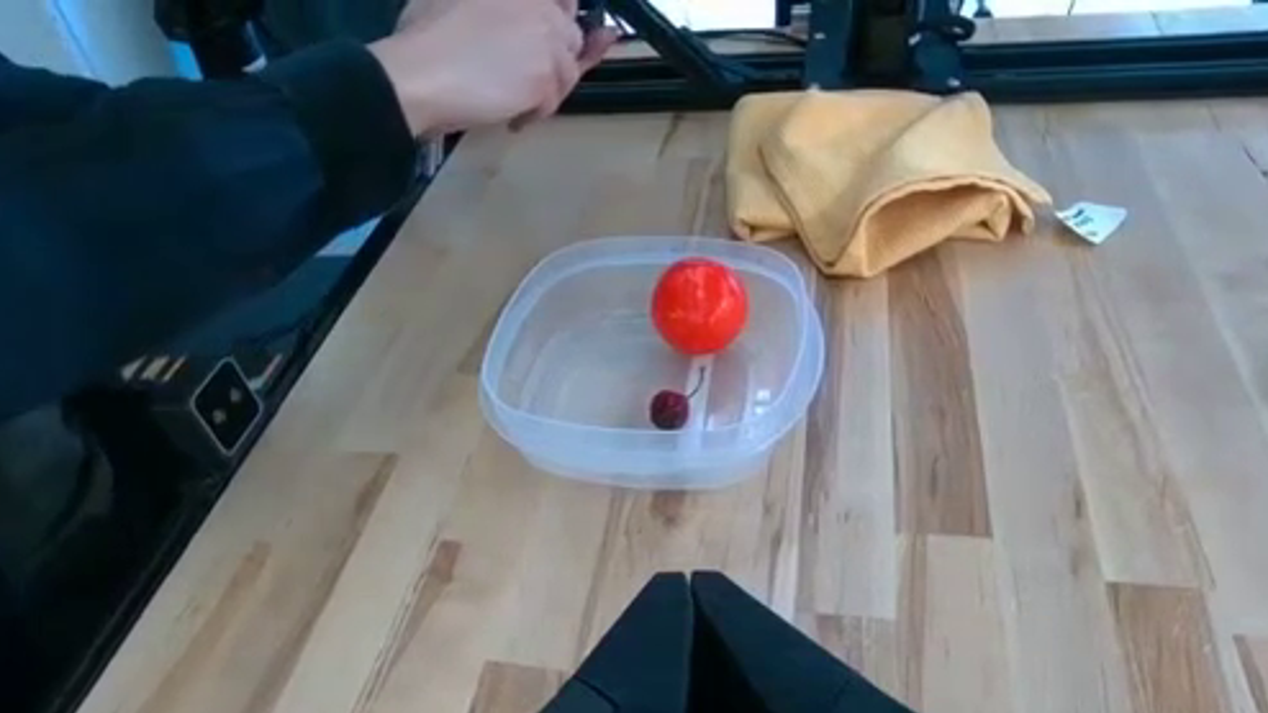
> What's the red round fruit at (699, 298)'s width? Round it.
In reality, the red round fruit at (699, 298) is 2 in wide.
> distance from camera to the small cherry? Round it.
The picture puts the small cherry at a depth of 18 in.
